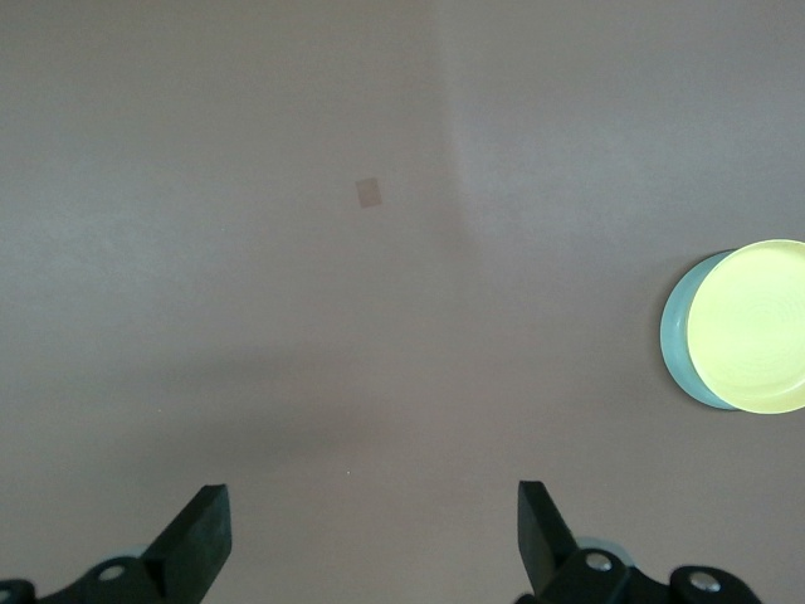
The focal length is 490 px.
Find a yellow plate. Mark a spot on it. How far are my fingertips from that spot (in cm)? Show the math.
Where the fingertips would meet: at (375, 491), depth ≈ 16.4 cm
Yellow plate: at (747, 307), depth ≈ 52.8 cm
Ahead = object depth − fingertip depth = 52.8 − 16.4 = 36.4 cm
Right of the fingertips ≈ 38.3 cm
Down from the fingertips ≈ -6.2 cm
Total distance = √(ahead² + right² + down²) = √(36.4² + 38.3² + (-6.2)²) = 53.2 cm
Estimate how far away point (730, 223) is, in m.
0.537
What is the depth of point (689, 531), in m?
0.570
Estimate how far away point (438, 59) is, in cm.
52.1
